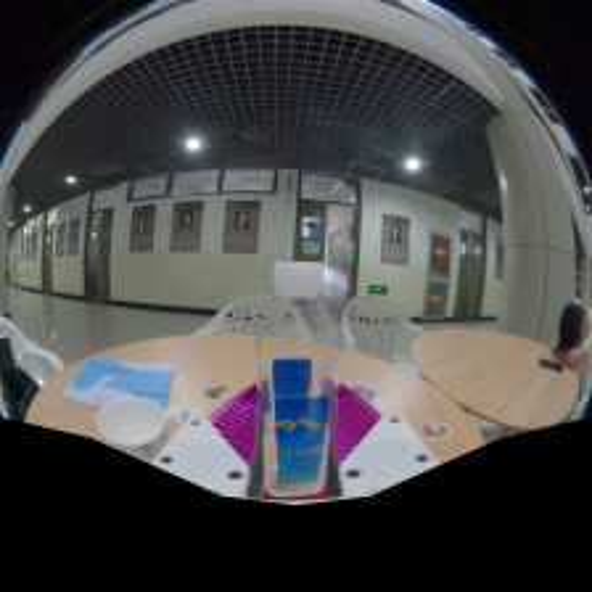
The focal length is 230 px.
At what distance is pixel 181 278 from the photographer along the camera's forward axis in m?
3.911

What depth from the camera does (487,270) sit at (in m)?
4.211

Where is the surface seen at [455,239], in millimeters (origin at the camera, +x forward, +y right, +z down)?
(4173, 3586, -1256)

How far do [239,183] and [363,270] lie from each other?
278.3cm

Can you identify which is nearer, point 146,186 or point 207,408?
point 207,408

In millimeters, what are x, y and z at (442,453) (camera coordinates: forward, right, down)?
(360, 351, 380)

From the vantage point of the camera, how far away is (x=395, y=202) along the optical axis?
396.5cm

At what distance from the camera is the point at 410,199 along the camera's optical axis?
3.971 m

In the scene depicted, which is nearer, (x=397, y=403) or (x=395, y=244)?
(x=397, y=403)

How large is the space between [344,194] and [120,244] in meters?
4.656

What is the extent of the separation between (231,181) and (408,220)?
11.369 ft

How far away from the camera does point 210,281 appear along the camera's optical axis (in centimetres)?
397.0

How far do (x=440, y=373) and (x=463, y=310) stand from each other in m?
5.058

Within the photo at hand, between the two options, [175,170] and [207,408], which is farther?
[175,170]

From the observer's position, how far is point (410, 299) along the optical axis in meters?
4.309

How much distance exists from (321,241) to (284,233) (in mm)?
683

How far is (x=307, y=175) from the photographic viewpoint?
3865 mm

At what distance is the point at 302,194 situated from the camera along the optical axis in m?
3.926

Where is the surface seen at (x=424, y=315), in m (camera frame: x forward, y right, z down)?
(4.399, 2.729, 0.443)

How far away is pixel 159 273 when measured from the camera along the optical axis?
385.6 cm

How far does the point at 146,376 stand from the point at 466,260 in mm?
5874
